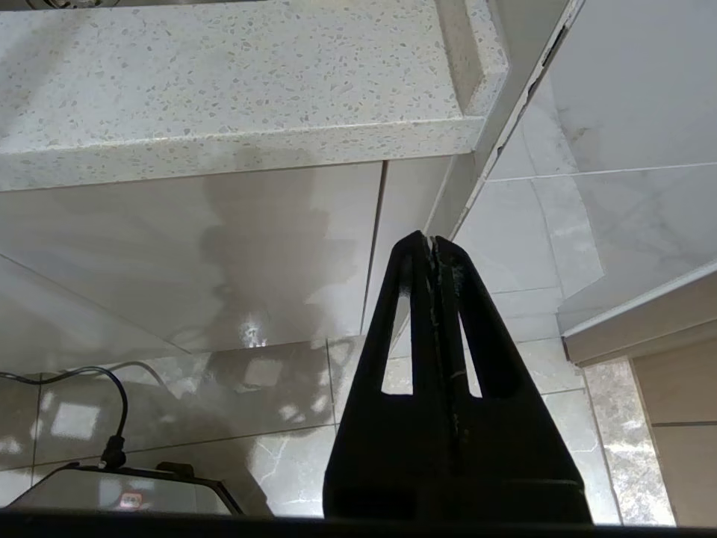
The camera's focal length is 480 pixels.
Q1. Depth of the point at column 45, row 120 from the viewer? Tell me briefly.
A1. The point at column 45, row 120 lies at roughly 28.2 centimeters from the camera.

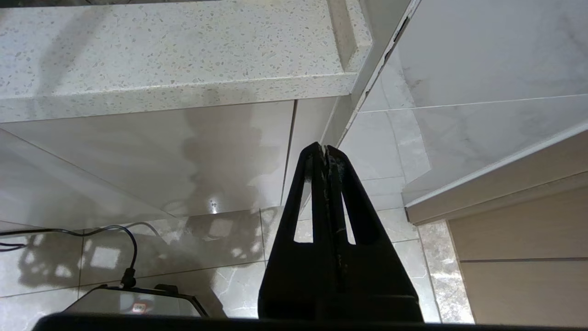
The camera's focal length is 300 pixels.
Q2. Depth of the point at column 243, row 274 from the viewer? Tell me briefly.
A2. The point at column 243, row 274 lies at roughly 105.5 centimeters from the camera.

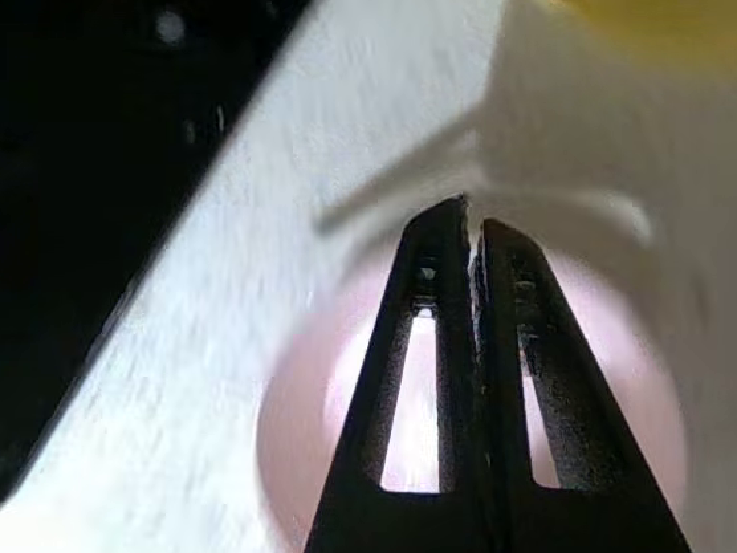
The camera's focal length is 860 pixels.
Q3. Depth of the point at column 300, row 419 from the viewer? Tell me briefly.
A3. The point at column 300, row 419 lies at roughly 25.9 centimeters from the camera.

